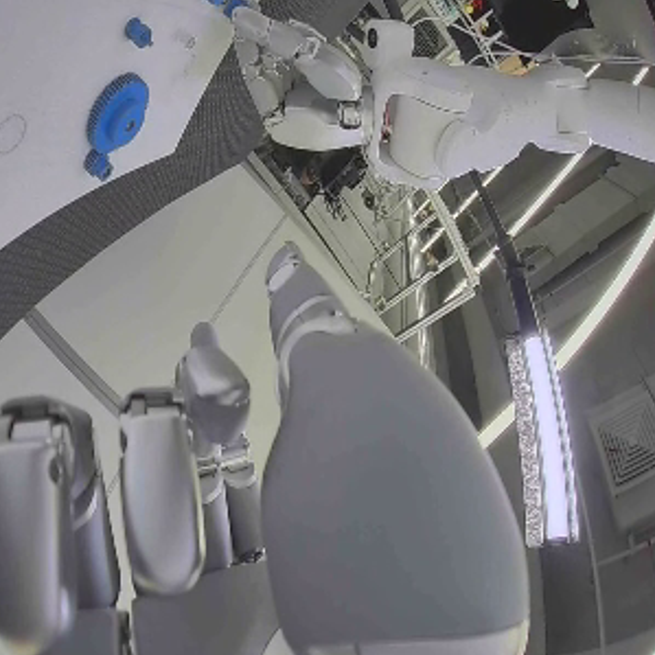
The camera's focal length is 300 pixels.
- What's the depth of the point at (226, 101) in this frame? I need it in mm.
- 402 mm.
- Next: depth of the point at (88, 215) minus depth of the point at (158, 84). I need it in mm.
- 40 mm.
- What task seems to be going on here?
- A robot handling or sorting plastic gears
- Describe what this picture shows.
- A grey robotic hand fills the foreground while another white robot arm and hand reaches toward a white table with blue plastic gears on it, in an indoor space with ceiling lights.
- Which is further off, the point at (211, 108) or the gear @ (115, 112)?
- The point at (211, 108).
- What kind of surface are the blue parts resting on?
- A white tabletop
